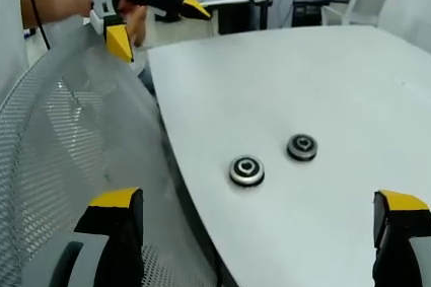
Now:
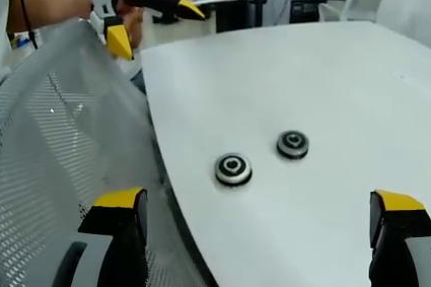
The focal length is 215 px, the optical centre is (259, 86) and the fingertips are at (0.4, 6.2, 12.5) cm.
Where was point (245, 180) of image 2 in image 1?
[258, 181]
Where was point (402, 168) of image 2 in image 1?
[404, 172]
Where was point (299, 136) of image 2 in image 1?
[308, 139]
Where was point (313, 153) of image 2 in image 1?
[321, 156]
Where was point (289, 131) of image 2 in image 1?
[299, 134]
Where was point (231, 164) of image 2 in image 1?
[246, 166]
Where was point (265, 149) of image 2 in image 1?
[276, 152]
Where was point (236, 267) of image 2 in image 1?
[252, 265]
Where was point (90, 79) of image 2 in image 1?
[95, 78]
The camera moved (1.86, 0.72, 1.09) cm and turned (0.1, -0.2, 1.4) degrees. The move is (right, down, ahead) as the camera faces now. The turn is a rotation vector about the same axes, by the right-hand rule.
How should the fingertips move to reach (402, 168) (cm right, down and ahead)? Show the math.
Match in image 1: (404, 172)
Lens distortion: too large to triangulate
Depth by eye ~ 24.8 cm
Right of the camera ~ 21.0 cm
Down from the camera ~ 12.1 cm
From the fingertips = (right, down, depth) - fingertips = (21.0, 12.1, 24.8) - (0.4, 6.2, 12.5) = (20.6, 5.9, 12.3) cm
Between the fingers? no
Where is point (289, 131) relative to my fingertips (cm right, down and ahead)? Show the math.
Match in image 1: (299, 134)
Lens distortion: small
With the camera's turn undone = (299, 134) rotated by (-0.1, 0.2, -1.4) degrees = (301, 133)
Shift in x = 301 - 289 = 12 px
Pixels from centre = 301 - 259 = 42 px
Depth = (focal length * move right - pixels from centre * move ahead) / shift = (215 * 1.86 - 42 * 1.09) / 12 = (399.9 - 45.78) / 12 = 354.12 / 12 = 29.5 cm
Right of the camera ~ 4.3 cm
Down from the camera ~ 6.3 cm
From the fingertips = (right, down, depth) - fingertips = (4.3, 6.3, 29.5) - (0.4, 6.2, 12.5) = (3.9, 0.1, 17.0) cm
Between the fingers? no
